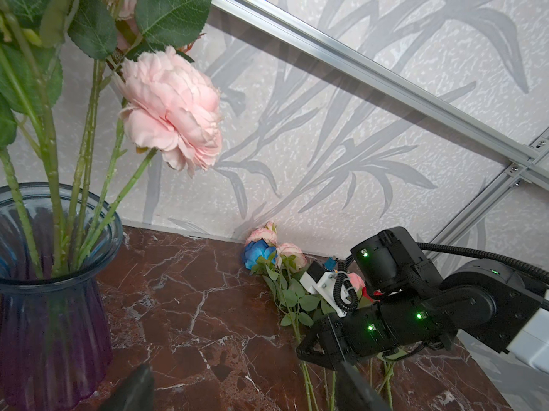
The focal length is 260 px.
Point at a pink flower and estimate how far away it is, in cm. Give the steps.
Location: (169, 114)
Edges: (122, 119), (218, 105)
Span in the image = √((218 - 122)² + (119 - 105)²) = 97 px
Physical span ≈ 6.1 cm
Distance from the camera = focal length × physical span / span in the image = 260 × 6.1 / 97 = 16.4 cm
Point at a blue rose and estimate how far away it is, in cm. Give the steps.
Location: (257, 249)
Edges: (242, 260), (268, 245)
Span in the image = √((268 - 242)² + (260 - 245)²) = 30 px
Physical span ≈ 6.2 cm
Distance from the camera = focal length × physical span / span in the image = 260 × 6.2 / 30 = 53.7 cm
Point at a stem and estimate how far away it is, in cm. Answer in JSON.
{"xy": [4, 161], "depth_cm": 18.5}
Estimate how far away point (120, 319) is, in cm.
38.5
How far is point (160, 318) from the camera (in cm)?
40.8
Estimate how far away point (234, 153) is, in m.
0.51
